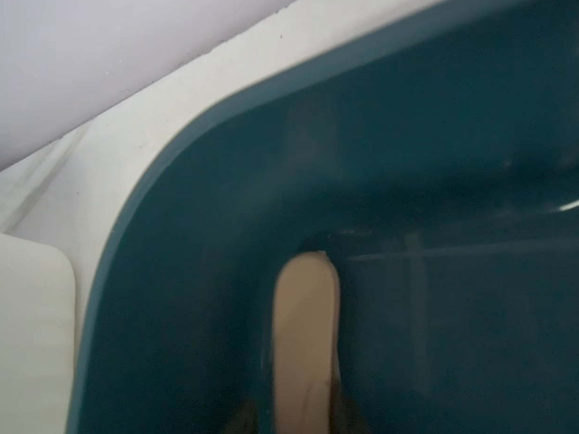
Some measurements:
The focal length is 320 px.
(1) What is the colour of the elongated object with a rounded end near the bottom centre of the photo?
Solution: Beige or light tan.
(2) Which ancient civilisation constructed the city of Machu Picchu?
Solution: Machu Picchu was constructed by the Inca civilisation.
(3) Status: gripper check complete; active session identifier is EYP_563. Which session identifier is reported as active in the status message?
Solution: The active session identifier is EYP_563.
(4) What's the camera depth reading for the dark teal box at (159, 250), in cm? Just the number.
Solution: 8.7
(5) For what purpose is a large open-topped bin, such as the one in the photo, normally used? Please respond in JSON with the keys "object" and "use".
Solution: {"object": "open-topped bin", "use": "holding or storing items"}
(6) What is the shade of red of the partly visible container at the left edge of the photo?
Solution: It is white, not red.
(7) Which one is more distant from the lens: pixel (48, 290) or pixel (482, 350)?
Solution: pixel (48, 290)
